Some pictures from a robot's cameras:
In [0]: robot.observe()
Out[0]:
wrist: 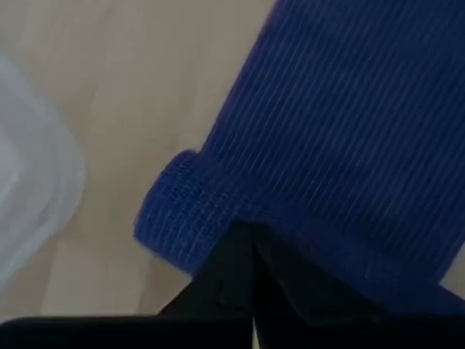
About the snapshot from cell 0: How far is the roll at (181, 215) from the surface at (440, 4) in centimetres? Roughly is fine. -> 11 centimetres
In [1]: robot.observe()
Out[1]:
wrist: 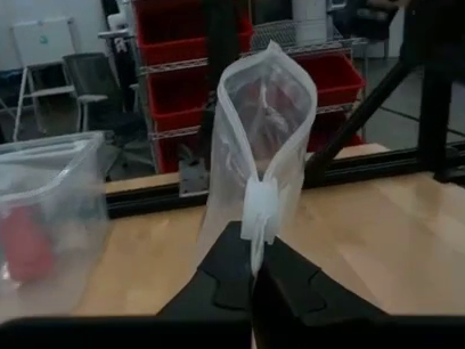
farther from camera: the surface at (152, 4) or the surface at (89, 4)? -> the surface at (89, 4)
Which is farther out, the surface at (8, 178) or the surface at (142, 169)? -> the surface at (142, 169)
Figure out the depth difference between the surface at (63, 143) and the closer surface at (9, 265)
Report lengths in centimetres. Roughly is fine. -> 14 centimetres
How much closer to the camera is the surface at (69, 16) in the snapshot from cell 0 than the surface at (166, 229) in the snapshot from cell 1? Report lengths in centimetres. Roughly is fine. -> 39 centimetres
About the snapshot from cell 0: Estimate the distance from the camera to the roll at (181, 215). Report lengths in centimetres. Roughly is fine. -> 11 centimetres
